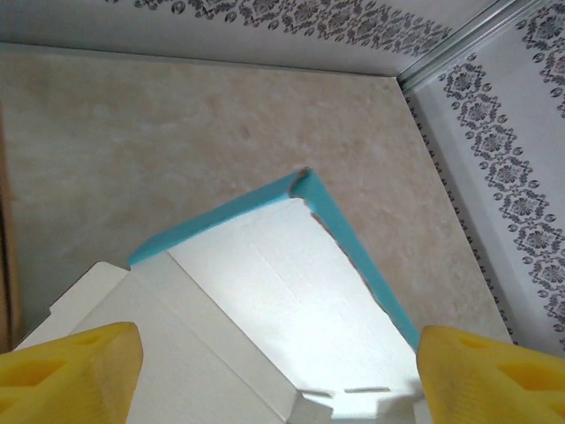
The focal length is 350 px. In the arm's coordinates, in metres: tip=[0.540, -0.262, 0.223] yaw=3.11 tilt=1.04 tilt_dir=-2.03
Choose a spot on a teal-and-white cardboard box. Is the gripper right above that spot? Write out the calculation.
Teal-and-white cardboard box: pixel (230, 342)
Where the gripper would land: (112, 364)
Gap right in the image: about 0.082 m
Gap up in the image: about 0.019 m
Image right, in the arm's axes = (cos(yaw), sin(yaw)) = (cos(3.11), sin(3.11)) = (-1.000, 0.032)
Image up, in the arm's axes = (-sin(yaw), cos(yaw)) = (-0.032, -1.000)
Move = gap right * image right + gap up * image up = 0.082 * (-1.000, 0.032) + 0.019 * (-0.032, -1.000) = (-0.083, -0.016) m
New position = tip + move = (0.540, -0.262) + (-0.083, -0.016) = (0.457, -0.278) m
Length of the move = sqrt((-0.083)^2 + (-0.016)^2) = 0.085 m
Lined up (within 0.02 m)? 0.085 >= 0.02, so no
